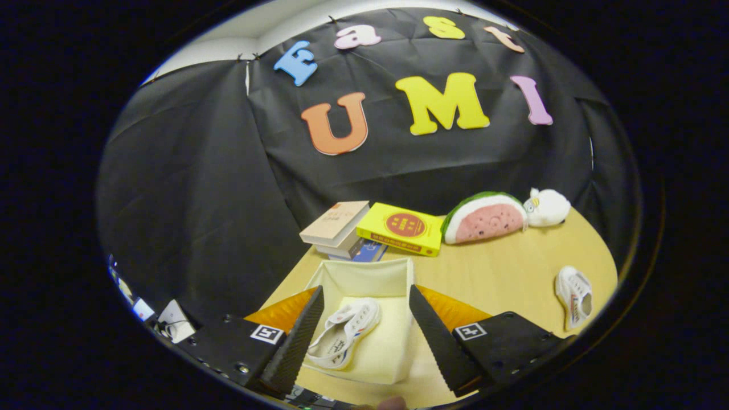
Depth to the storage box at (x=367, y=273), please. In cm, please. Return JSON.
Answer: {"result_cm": 34.5}
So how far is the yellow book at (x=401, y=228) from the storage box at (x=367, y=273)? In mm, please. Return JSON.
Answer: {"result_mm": 257}
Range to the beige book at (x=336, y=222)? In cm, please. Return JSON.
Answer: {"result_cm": 64.4}
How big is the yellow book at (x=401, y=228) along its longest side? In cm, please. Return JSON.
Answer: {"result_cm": 26.4}
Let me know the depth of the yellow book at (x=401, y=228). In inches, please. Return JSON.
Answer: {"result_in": 22.3}
